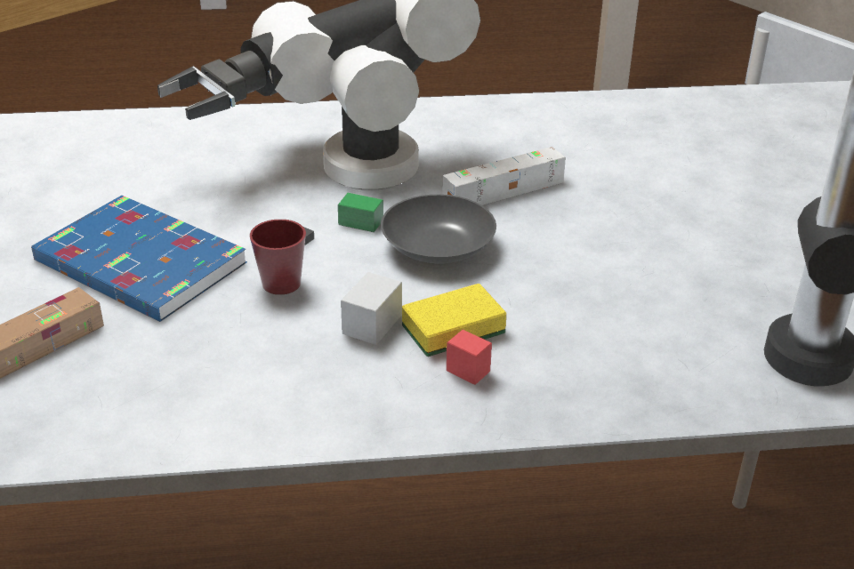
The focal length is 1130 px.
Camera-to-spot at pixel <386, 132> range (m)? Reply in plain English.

Estimated at 1.64 m.

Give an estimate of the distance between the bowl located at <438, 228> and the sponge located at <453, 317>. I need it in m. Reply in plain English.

The distance is about 0.24 m.

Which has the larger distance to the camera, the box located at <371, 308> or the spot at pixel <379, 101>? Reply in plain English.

The spot at pixel <379, 101>, I'd say.

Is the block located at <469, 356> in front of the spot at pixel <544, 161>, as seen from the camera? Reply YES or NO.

YES

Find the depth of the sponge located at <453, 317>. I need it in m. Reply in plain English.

I'd estimate 1.36 m.

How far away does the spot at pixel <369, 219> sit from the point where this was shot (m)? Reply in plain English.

Approximately 1.56 m.

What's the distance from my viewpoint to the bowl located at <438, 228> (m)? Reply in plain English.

The camera is 1.57 m from the bowl located at <438, 228>.

